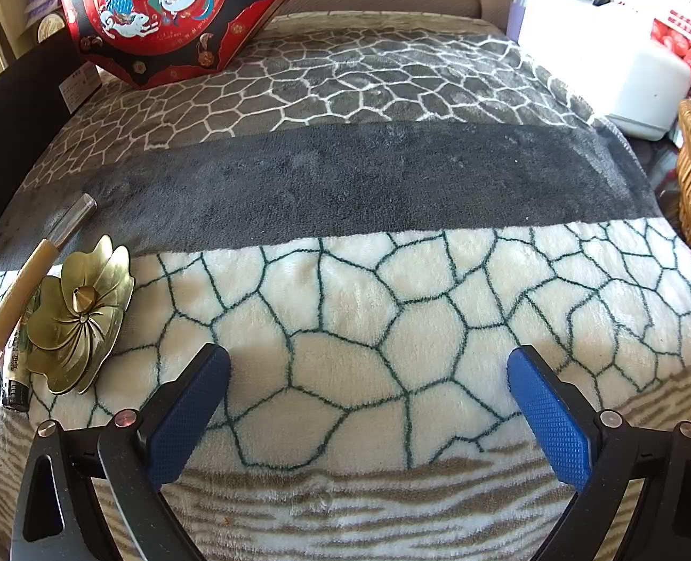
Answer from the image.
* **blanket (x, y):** 398,295
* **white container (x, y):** 605,56
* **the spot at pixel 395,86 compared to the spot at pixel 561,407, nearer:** The spot at pixel 561,407
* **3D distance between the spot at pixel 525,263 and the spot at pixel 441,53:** 25.2 cm
